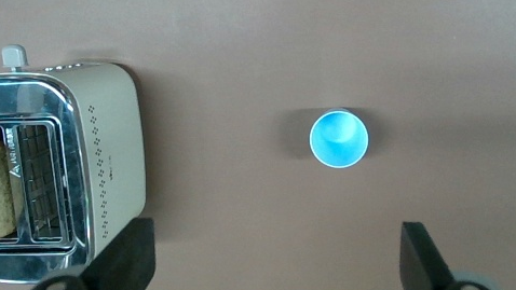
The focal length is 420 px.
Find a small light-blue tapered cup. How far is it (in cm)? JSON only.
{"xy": [338, 133], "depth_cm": 62.1}
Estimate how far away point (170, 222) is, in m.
0.664
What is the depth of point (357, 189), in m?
0.649
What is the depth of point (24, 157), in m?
0.478
